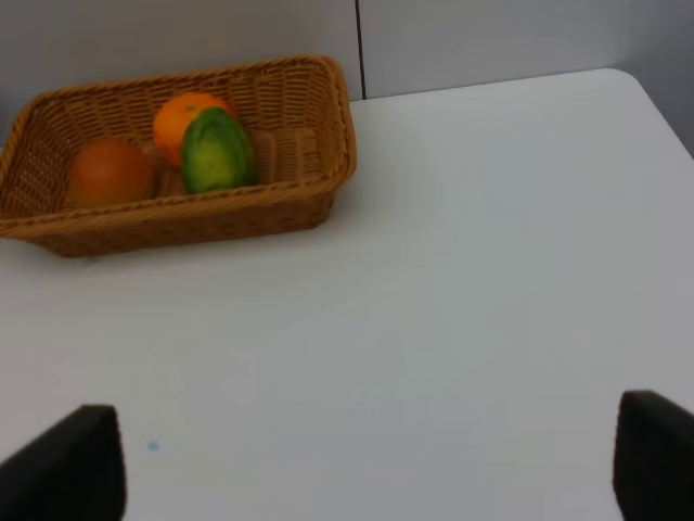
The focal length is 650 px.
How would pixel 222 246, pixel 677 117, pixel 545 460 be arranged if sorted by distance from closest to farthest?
pixel 545 460 → pixel 222 246 → pixel 677 117

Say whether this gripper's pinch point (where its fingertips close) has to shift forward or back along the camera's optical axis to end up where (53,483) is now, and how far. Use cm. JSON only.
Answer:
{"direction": "back", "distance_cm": 2.6}

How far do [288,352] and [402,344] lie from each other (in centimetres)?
8.2

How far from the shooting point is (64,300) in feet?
1.737

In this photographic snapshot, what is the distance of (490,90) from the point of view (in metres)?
0.675

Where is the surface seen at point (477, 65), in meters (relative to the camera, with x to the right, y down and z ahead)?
(0.133, -0.201, 0.665)

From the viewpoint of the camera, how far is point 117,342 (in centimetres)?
49.2

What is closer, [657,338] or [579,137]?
[657,338]

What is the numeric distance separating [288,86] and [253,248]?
0.596 ft

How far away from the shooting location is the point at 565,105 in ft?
2.112

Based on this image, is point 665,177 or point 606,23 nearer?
point 665,177

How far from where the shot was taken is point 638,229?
51.8 centimetres

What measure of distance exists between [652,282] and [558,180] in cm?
12.9

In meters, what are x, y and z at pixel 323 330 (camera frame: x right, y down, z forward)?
(-0.017, 0.049, 0.481)

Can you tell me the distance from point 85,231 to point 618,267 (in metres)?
0.404

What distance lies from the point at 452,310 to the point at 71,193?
0.362 m

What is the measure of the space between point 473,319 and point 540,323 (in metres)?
0.046

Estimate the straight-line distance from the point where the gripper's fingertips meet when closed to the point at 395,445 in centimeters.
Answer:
30.4

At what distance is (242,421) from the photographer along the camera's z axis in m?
0.434

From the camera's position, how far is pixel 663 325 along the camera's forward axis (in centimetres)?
45.3

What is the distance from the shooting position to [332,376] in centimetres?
45.2

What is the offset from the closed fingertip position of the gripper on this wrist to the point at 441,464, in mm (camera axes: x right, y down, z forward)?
(54, 91, 279)

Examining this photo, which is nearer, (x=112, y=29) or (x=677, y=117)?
(x=112, y=29)

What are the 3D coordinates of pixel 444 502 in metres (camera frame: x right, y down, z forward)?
(0.057, 0.138, 0.383)

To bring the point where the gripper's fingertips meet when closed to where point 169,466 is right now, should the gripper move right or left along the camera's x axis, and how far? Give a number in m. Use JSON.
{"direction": "left", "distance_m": 0.116}

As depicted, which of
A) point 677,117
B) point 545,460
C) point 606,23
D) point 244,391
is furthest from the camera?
point 677,117

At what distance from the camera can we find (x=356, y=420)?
1.397ft
